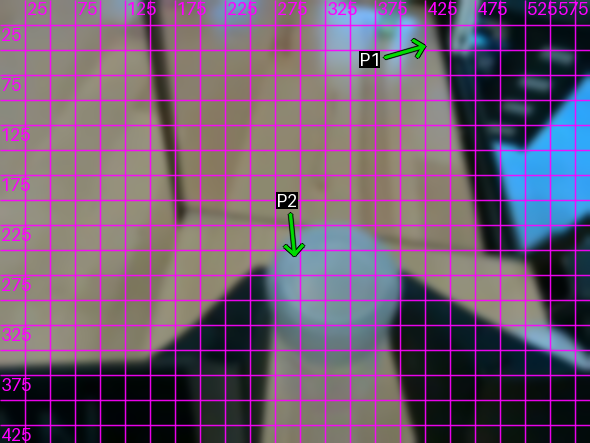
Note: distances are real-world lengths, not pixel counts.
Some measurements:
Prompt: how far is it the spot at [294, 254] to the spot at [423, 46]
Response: approx. 451 mm

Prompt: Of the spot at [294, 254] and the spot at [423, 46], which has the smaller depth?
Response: the spot at [294, 254]

